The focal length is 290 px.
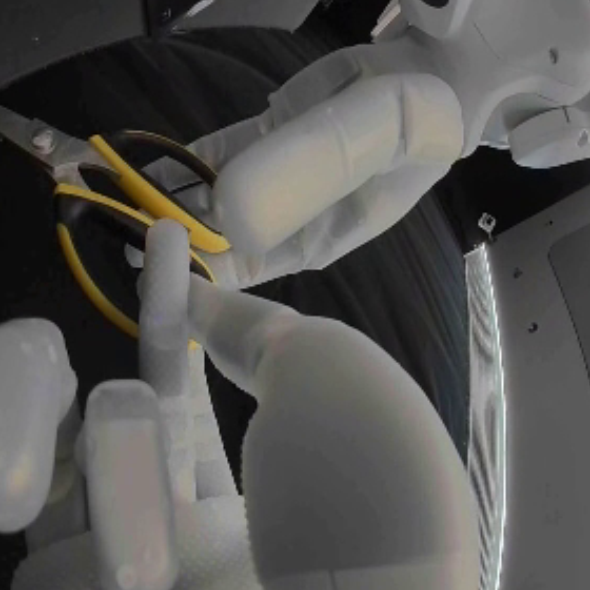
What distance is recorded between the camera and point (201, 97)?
73.8 centimetres

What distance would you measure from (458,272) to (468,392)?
81.5 cm

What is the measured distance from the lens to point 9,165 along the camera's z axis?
0.330 metres

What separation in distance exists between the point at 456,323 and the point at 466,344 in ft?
0.669

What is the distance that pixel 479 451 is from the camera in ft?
4.265

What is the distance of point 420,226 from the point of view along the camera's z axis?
5.474 ft

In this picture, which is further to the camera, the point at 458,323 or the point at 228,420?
the point at 458,323

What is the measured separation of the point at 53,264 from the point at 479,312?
7.877 ft

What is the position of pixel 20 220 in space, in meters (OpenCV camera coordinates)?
(-0.445, -0.130, 0.327)

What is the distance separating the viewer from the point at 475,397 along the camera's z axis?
1.544m

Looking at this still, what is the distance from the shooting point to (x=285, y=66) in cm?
121.9

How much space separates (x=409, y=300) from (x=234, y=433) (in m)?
0.983

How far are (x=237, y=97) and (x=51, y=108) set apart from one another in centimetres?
56.2

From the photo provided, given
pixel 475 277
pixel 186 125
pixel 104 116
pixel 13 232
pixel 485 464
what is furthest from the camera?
pixel 475 277

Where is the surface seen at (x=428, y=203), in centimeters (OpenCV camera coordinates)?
(100.0, -56.9, 202.3)

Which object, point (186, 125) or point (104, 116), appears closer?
point (104, 116)

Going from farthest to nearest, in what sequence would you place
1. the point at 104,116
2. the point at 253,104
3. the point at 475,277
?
the point at 475,277 > the point at 253,104 > the point at 104,116

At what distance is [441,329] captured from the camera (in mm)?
1452

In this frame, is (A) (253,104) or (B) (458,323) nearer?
(A) (253,104)

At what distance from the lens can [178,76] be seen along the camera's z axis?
70.8cm

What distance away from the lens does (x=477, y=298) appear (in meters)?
2.058

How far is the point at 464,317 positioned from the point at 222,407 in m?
1.962

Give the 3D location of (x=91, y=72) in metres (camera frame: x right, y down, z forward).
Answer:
(-0.463, -0.475, 0.520)
